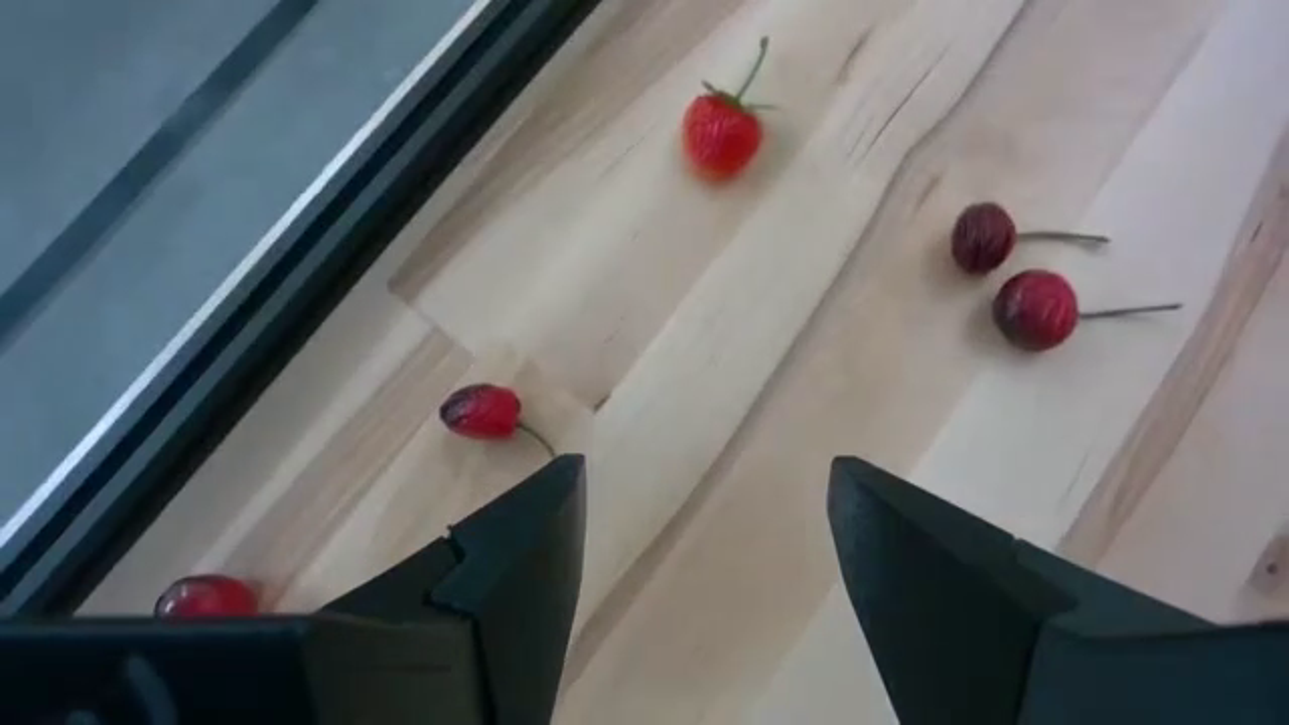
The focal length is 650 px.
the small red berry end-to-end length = 2.4 centimeters
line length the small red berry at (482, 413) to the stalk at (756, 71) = 14.7 centimeters
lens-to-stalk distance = 22.3 centimeters
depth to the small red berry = 19.5 centimeters
